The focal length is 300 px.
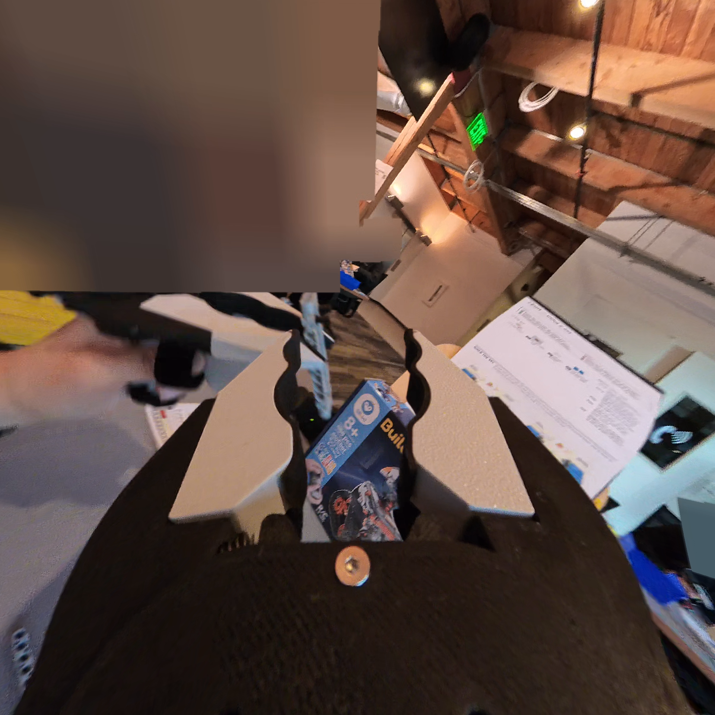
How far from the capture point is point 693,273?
10.160 ft

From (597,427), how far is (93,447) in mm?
693

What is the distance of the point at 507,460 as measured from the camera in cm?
7.2

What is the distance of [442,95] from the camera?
10.233 ft

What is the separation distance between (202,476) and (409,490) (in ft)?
0.166

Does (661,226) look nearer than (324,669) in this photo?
No

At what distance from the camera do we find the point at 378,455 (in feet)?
1.408

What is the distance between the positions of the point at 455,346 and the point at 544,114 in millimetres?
4488

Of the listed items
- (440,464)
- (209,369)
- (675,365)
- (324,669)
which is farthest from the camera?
(675,365)

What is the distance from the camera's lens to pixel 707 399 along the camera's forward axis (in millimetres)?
3197

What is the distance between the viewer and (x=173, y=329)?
0.153m

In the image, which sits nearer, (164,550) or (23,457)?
(164,550)

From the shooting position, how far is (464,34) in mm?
2615

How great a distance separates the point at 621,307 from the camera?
144.90 inches

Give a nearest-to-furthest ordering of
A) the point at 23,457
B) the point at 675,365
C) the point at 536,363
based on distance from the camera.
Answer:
1. the point at 23,457
2. the point at 536,363
3. the point at 675,365

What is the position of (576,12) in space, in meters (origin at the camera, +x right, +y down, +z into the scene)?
(1.726, -2.720, 2.362)

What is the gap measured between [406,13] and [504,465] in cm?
369.4

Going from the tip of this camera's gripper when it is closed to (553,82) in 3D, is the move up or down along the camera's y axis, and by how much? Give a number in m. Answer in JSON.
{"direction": "up", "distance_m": 2.414}

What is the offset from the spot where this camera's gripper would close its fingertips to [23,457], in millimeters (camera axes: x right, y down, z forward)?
(-345, 117, 158)

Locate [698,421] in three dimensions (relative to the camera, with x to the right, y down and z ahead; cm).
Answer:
(366.4, 68.6, 322.0)

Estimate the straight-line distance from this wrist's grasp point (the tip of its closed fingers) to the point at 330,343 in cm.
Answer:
5.8

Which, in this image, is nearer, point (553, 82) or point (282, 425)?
point (282, 425)

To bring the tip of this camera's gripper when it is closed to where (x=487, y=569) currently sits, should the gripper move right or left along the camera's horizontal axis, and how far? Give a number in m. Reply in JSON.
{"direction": "right", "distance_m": 0.023}

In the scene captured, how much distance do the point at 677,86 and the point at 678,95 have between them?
6.8 cm

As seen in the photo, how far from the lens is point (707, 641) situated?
123.1 cm

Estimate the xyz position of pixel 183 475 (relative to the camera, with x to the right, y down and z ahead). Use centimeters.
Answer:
(-4.0, 2.7, 6.9)

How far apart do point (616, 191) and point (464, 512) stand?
184.14 inches
